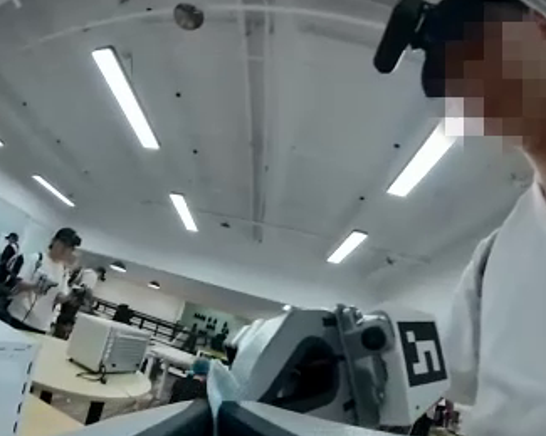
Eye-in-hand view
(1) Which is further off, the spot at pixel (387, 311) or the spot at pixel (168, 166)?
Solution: The spot at pixel (168, 166).
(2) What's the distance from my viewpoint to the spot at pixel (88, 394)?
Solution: 2.2ft.
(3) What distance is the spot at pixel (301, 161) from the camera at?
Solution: 11.6ft.
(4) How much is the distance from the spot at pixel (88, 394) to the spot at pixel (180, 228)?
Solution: 16.8ft.
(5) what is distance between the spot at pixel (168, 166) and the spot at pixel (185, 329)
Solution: 11.4ft.
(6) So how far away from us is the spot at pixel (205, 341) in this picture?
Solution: 16.5ft.
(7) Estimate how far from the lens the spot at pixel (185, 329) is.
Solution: 16.4ft.
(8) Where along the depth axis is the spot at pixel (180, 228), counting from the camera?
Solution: 18.2ft.
